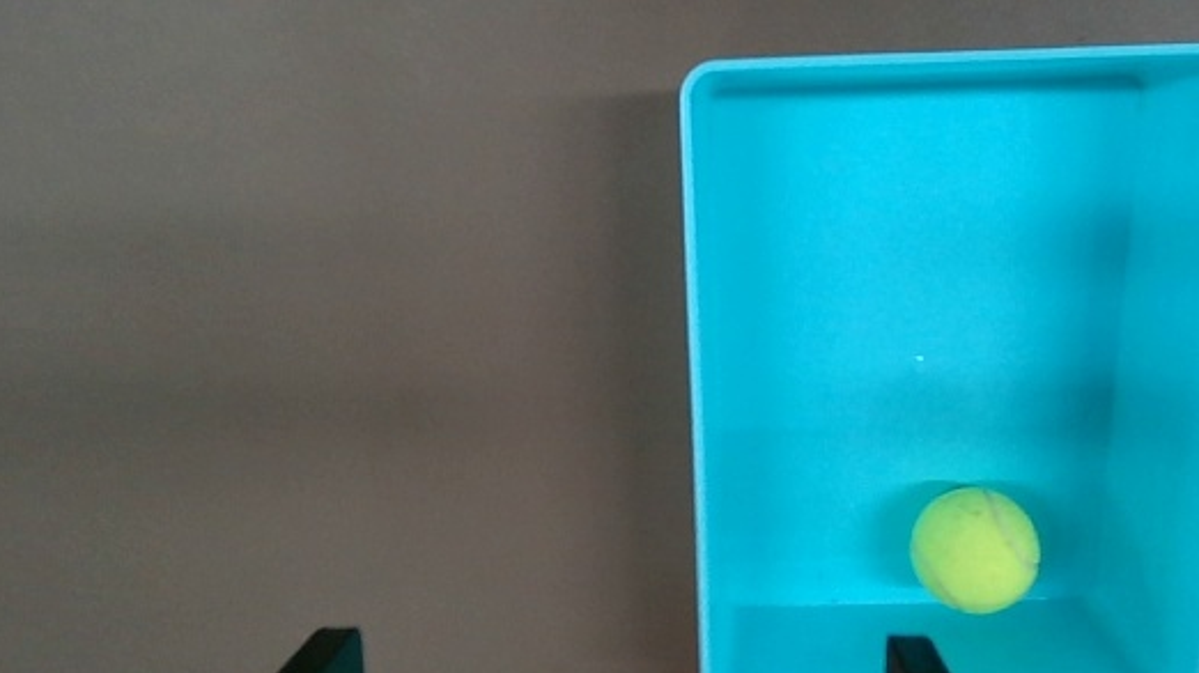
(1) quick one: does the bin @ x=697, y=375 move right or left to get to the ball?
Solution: Right
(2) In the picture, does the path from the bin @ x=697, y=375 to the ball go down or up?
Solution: Down
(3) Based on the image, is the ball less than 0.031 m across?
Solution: No
